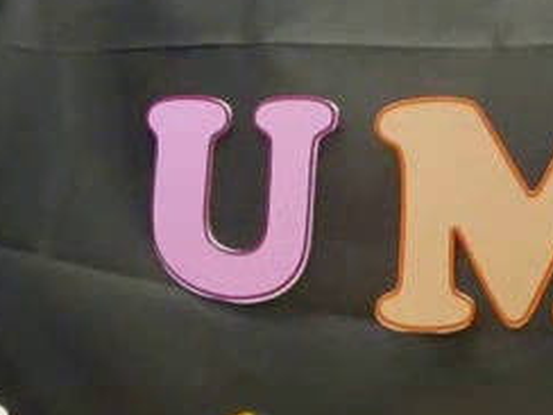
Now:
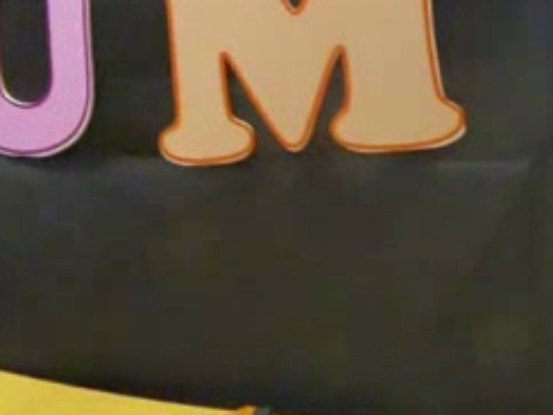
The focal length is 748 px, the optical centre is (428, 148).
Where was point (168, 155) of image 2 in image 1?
[383, 319]
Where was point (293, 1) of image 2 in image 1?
[531, 184]
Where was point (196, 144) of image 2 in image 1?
[413, 311]
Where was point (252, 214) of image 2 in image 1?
[461, 380]
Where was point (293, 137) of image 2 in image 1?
[515, 313]
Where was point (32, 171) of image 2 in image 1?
[229, 315]
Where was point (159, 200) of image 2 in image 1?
[364, 359]
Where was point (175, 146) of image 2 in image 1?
[391, 311]
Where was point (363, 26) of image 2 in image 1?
out of view
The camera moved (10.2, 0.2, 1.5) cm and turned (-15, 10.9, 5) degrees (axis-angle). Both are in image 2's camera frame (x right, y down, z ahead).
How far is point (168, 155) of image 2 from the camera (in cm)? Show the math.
In image 1: (383, 319)
Lens distortion: too large to triangulate
Depth by eye ~ 86.2 cm
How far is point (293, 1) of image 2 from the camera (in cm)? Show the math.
In image 1: (531, 184)
Lens distortion: too large to triangulate
Depth by eye ~ 82.4 cm
